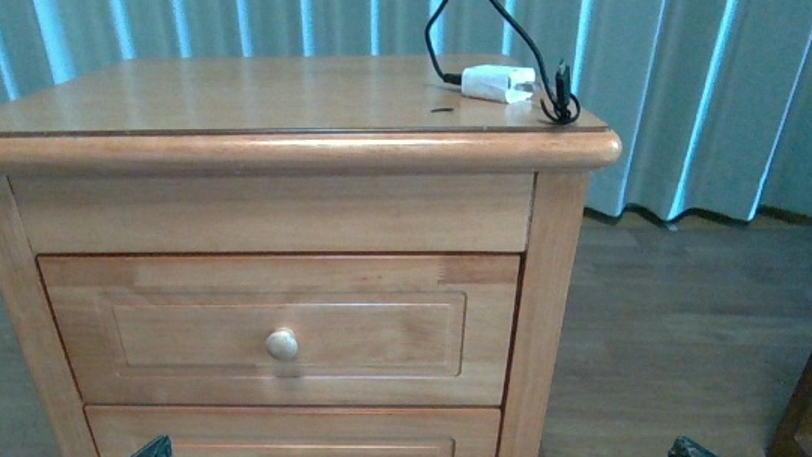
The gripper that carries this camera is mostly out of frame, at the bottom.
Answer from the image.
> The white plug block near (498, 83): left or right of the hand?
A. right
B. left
A
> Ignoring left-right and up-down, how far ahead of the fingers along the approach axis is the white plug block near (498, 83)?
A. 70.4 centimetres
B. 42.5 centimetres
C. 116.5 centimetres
B
